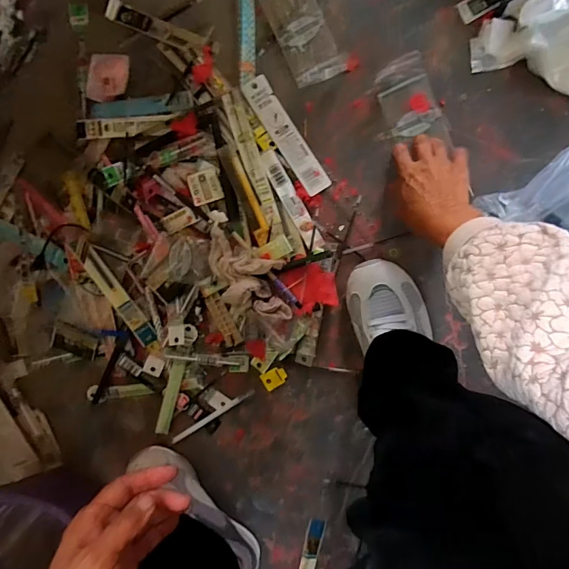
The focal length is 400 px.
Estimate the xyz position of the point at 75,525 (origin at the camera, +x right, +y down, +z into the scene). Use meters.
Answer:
(-0.150, 0.172, 0.285)

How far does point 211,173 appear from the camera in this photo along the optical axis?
551 millimetres

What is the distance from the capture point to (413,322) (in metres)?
0.509

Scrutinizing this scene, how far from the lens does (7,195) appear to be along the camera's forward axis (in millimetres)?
596

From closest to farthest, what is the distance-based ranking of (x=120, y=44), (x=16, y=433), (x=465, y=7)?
(x=465, y=7) < (x=120, y=44) < (x=16, y=433)

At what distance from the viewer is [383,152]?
0.538 meters

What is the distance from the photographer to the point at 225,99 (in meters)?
0.527

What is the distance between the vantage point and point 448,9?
0.500 metres

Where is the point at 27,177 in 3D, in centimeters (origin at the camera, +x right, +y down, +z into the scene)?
(-38.2, -15.9, 59.2)

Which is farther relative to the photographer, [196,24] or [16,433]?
[16,433]

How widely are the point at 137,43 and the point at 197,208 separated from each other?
0.243 metres

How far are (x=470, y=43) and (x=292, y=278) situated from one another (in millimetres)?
373

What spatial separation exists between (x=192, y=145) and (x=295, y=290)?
24.2 centimetres

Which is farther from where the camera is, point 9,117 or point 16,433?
point 16,433

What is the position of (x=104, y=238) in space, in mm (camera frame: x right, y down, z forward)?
(-256, -65, 567)

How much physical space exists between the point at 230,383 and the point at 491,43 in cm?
57.1

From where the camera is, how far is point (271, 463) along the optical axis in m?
0.607

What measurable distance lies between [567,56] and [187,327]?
60.5cm

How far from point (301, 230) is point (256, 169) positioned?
4.02 inches

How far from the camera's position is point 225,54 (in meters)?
0.535

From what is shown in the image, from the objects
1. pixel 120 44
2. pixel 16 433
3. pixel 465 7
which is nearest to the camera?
pixel 465 7

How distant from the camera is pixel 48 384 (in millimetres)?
623
